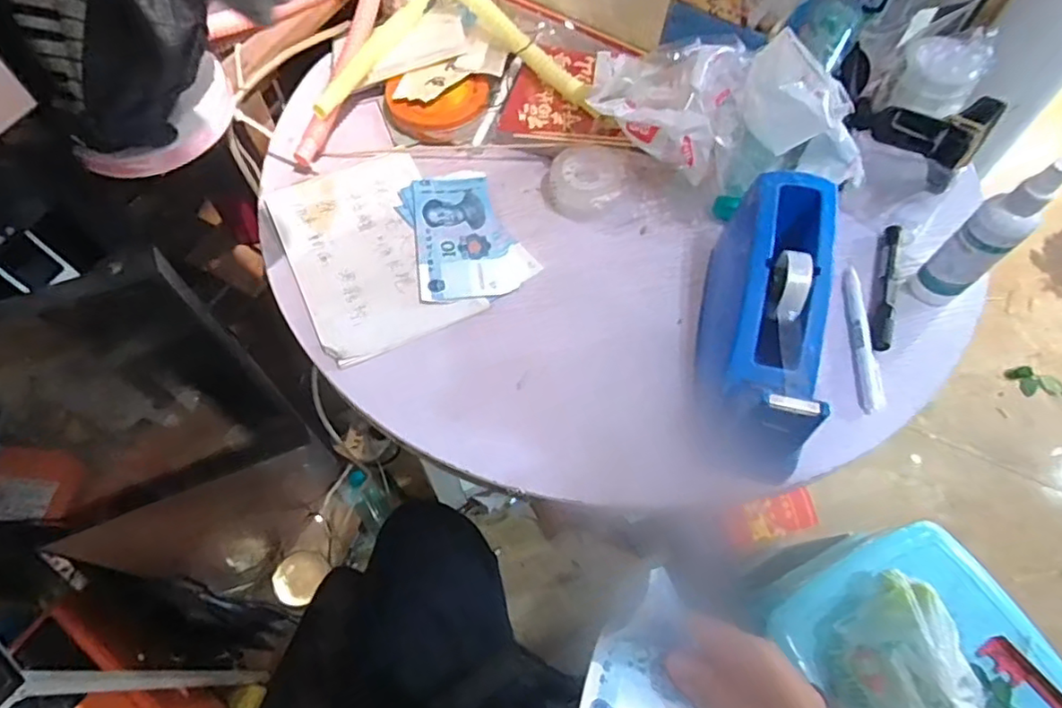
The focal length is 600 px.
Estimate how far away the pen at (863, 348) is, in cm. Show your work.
Opposite edges: (848, 265), (874, 413)
True size across the view ≈ 12.6 cm
Size in the image = √((874 − 848)² + (413 − 265)²) = 150 px
Distance from the camera = focal length × true size ÷ size in the image = 600 × 12.6 ÷ 150 = 50.4 cm
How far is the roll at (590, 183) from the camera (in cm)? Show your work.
Opposite edges: (541, 185), (627, 185)
True size across the view ≈ 8.0 cm
Size in the image = 627 − 541 = 86 px
Distance from the camera = focal length × true size ÷ size in the image = 600 × 8.0 ÷ 86 = 55.8 cm
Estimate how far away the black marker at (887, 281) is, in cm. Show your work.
Opposite edges: (889, 225), (879, 351)
True size across the view ≈ 10.8 cm
Size in the image = √((889 − 879)² + (351 − 225)²) = 126 px
Distance from the camera = focal length × true size ÷ size in the image = 600 × 10.8 ÷ 126 = 51.4 cm
